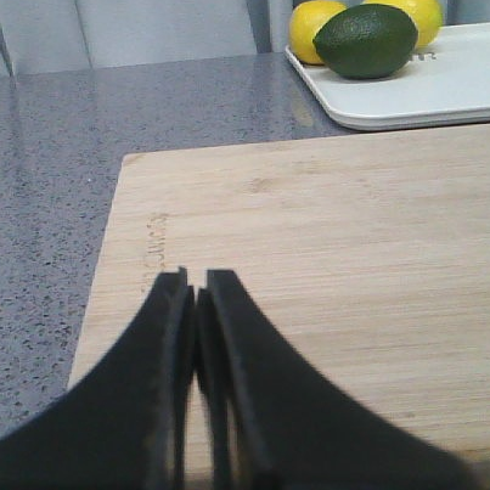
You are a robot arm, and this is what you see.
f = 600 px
The forward distance from the fingertips along the gripper's pointing direction to the dark green fruit is 0.41m.
The wooden cutting board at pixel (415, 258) sits 0.25m from the camera.
